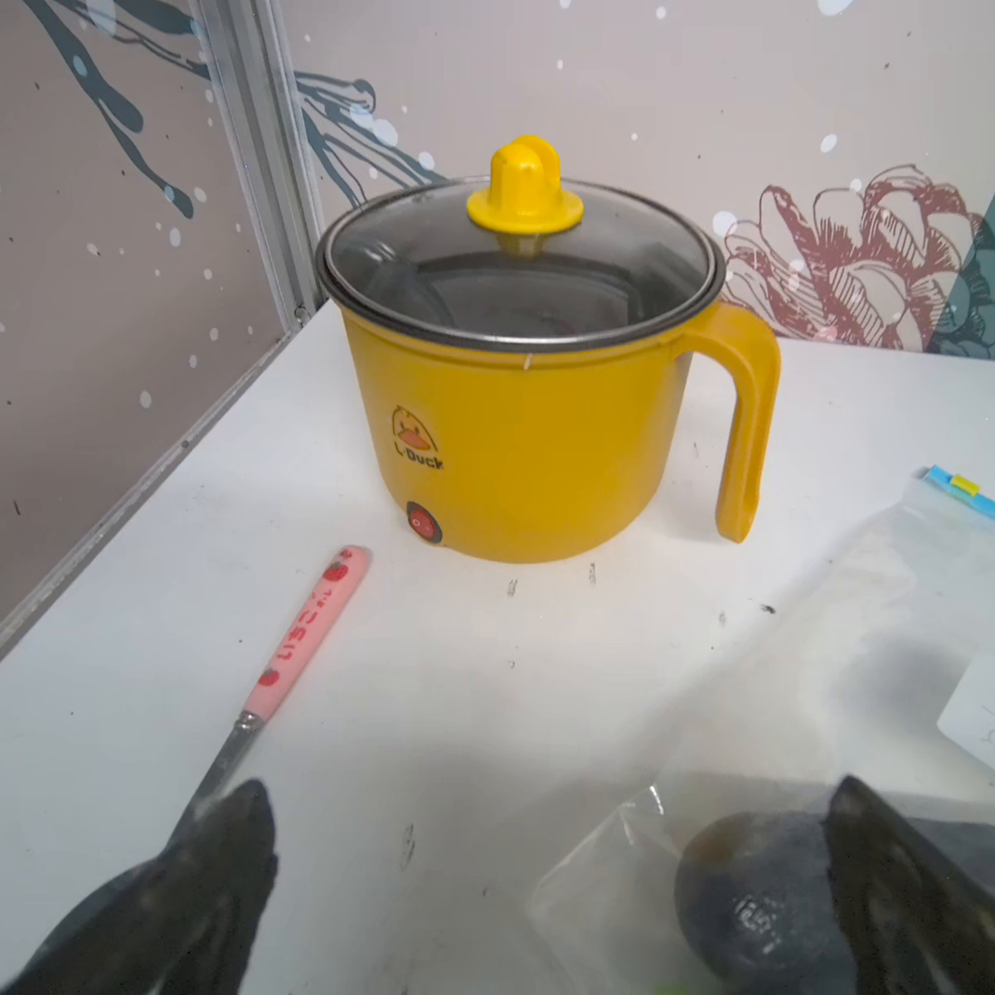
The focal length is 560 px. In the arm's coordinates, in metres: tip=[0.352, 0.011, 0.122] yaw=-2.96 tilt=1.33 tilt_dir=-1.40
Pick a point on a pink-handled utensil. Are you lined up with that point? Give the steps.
Pink-handled utensil: pixel (314, 629)
Going straight down, the gripper lands at: (530, 967)
Error right in the picture ≈ -0.094 m
Error up in the picture ≈ 0.103 m
Picture right, in the arm's axes = (cos(yaw), sin(yaw)) = (cos(-2.96), sin(-2.96)) = (-0.984, -0.181)
Picture up, in the arm's axes = (-sin(yaw), cos(yaw)) = (0.181, -0.984)
Move = error right · picture right + error up · picture up = -0.094 · (-0.984, -0.181) + 0.103 · (0.181, -0.984) = (0.111, -0.084) m
Target = tip + move = (0.352, 0.011) + (0.111, -0.084) = (0.463, -0.073) m
Length of the move = √(0.111² + (-0.084)²) = 0.139 m
Lined up (within 0.02 m)? 0.139 ≥ 0.02, so no
